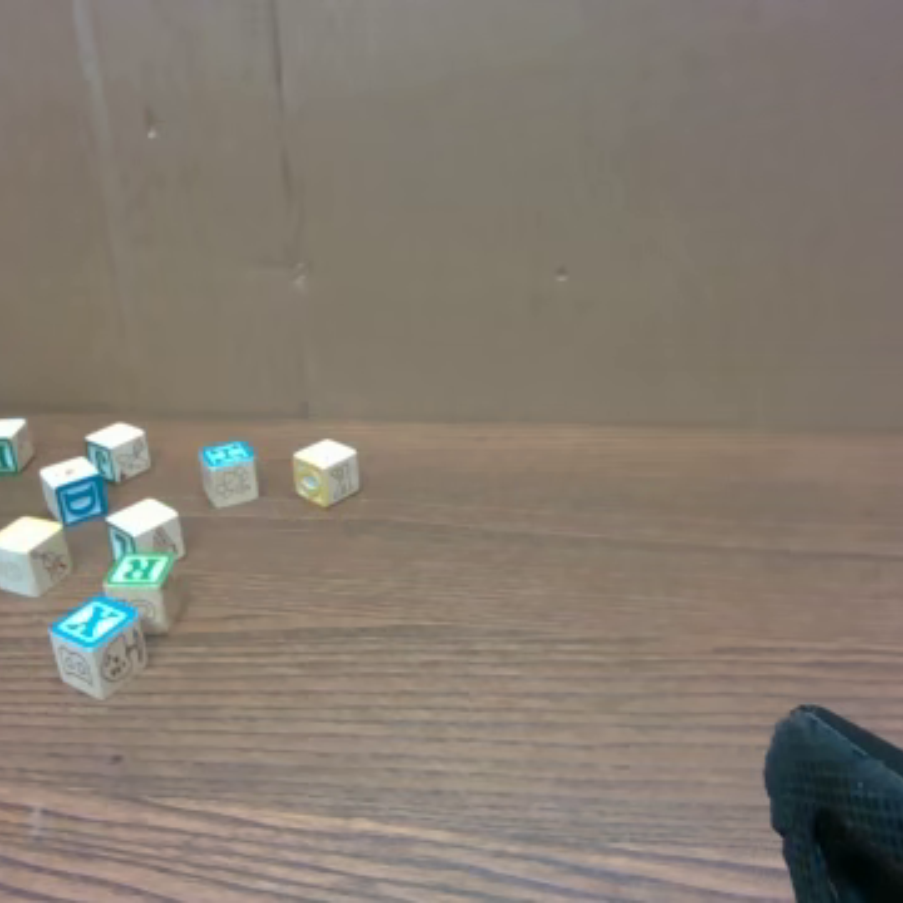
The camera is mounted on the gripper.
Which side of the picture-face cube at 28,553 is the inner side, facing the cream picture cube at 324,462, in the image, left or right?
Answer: right
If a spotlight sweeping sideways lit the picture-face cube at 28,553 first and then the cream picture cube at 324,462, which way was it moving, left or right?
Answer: right
